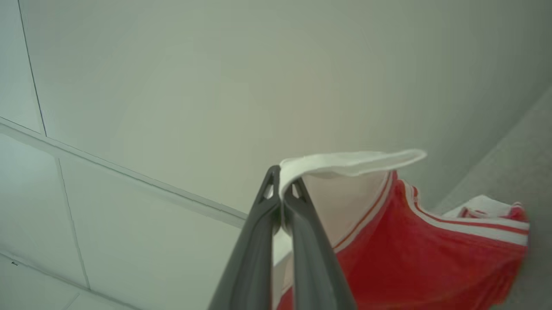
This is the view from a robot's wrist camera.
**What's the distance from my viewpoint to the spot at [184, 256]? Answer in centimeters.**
around 69.5 centimeters

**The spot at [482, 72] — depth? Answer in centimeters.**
around 37.0 centimeters

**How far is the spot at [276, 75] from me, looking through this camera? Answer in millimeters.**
around 421 millimeters

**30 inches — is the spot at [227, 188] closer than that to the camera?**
yes

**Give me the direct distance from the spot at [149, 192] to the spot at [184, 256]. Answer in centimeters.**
around 26.2 centimeters

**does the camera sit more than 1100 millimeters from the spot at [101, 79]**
no

